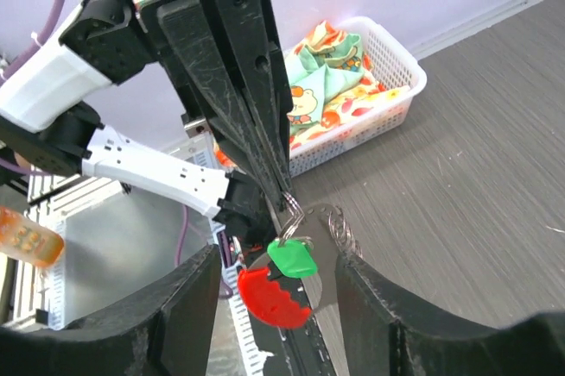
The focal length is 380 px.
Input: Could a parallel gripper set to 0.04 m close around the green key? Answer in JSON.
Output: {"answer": true}
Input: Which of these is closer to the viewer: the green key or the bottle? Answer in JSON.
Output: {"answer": "green key"}
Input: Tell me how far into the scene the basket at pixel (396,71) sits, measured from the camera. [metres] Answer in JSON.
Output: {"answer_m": 0.673}
